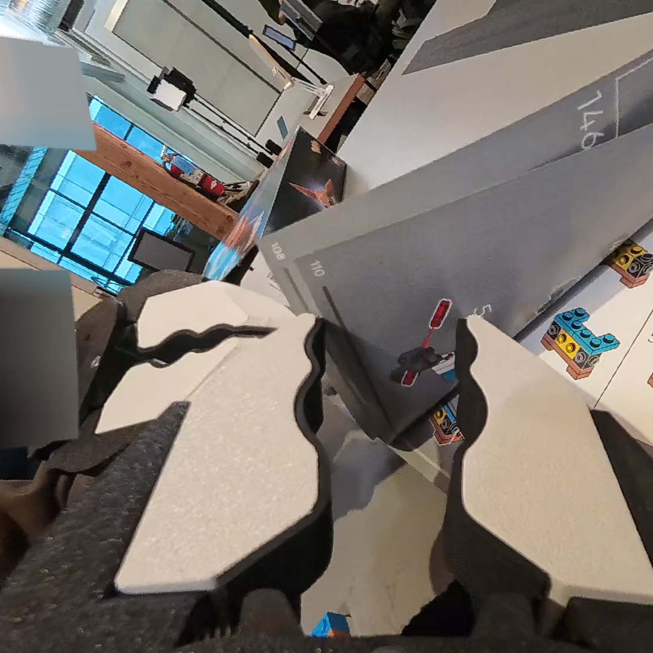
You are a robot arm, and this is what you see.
<question>Say which is nearer to the lens: the surface at (548, 80) or the surface at (227, 207).</question>
<answer>surface at (548, 80)</answer>
<question>How far does the camera sit from the surface at (415, 346) in inches? Number only.</question>
<answer>6</answer>
<question>Along the viewing direction, how far away is the surface at (501, 398) in inches? Number only.</question>
<answer>4</answer>
<question>What's the range from the camera to the surface at (443, 56) in inches? Number only.</question>
<answer>20</answer>
